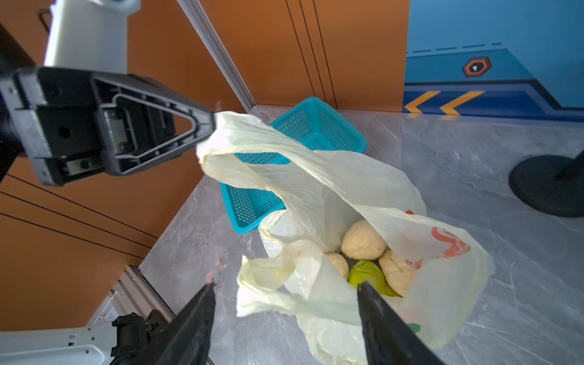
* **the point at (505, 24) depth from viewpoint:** 0.38 m.
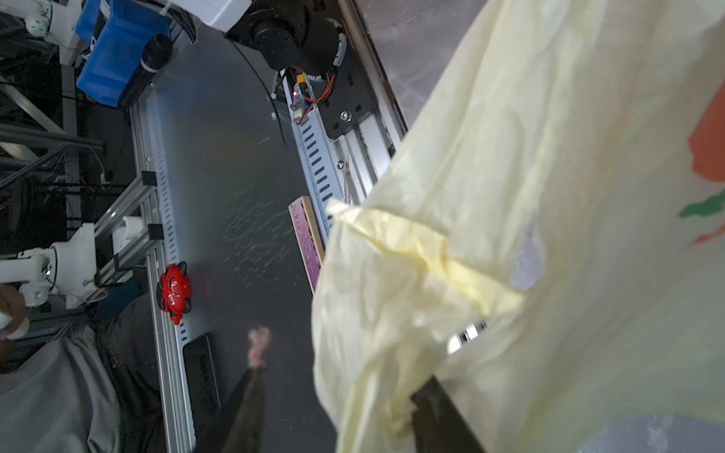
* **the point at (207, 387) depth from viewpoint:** 0.54 m.
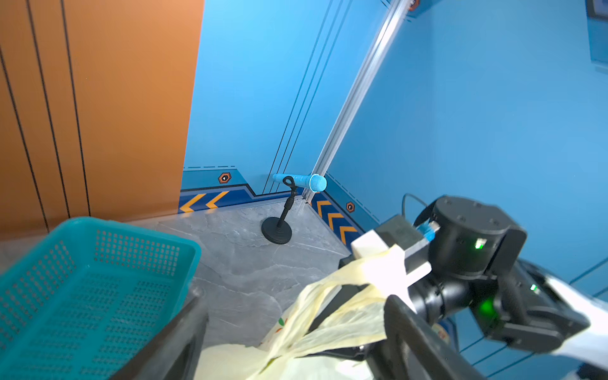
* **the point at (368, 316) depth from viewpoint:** 0.15 m.
